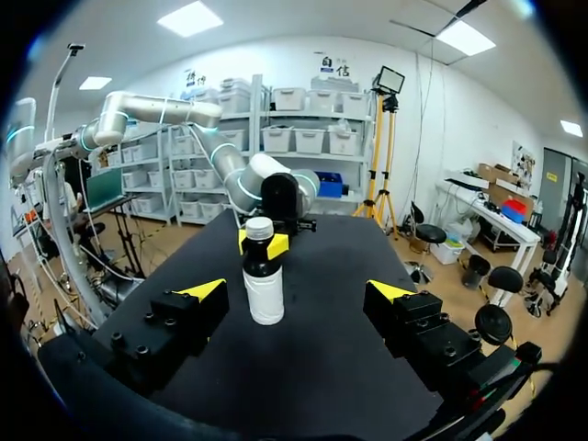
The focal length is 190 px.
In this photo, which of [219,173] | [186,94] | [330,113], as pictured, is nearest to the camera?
[219,173]

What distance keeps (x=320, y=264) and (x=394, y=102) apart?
5.927 feet

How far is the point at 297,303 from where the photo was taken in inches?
14.79

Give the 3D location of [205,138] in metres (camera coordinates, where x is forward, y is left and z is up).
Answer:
(0.615, 0.342, 0.286)

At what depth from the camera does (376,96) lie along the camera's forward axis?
143.4 cm

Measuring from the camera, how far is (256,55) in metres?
1.851

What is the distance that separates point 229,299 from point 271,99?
2.204 meters

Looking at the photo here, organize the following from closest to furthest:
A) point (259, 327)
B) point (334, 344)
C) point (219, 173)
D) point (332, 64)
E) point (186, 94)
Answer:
point (334, 344)
point (259, 327)
point (219, 173)
point (332, 64)
point (186, 94)

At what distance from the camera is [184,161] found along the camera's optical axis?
2.278m

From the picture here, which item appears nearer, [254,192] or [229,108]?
[254,192]

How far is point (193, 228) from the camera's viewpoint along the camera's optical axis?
2240 millimetres

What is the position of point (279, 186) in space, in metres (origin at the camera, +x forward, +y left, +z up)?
(0.341, 0.033, 0.053)

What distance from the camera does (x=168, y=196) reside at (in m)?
2.224

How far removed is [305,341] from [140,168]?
333.7 centimetres

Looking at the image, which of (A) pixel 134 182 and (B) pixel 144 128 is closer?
(B) pixel 144 128

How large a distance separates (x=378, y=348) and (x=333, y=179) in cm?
187.6

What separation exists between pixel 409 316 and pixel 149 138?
10.573 feet

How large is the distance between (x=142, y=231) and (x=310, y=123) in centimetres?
260.8

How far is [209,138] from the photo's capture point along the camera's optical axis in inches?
24.11

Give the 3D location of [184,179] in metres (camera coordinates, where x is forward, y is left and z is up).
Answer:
(2.012, 1.367, 0.435)

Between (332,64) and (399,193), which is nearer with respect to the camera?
(332,64)

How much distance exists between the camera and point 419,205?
91.72 inches

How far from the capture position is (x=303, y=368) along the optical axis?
9.14 inches
